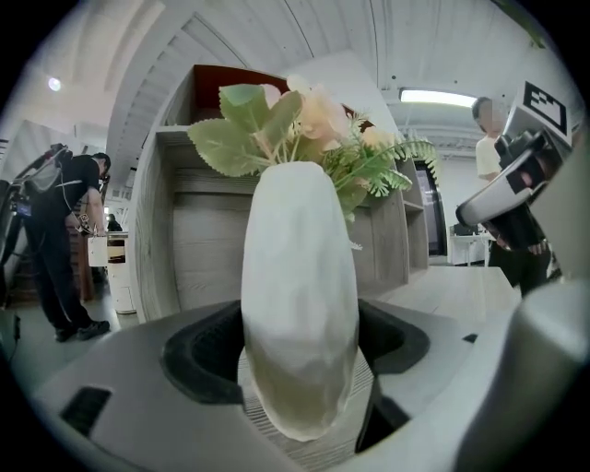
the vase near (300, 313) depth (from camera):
6 centimetres
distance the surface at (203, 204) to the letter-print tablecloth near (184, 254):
No letter-print tablecloth in this image
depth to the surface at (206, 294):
25 centimetres
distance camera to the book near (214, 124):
Can't see any book
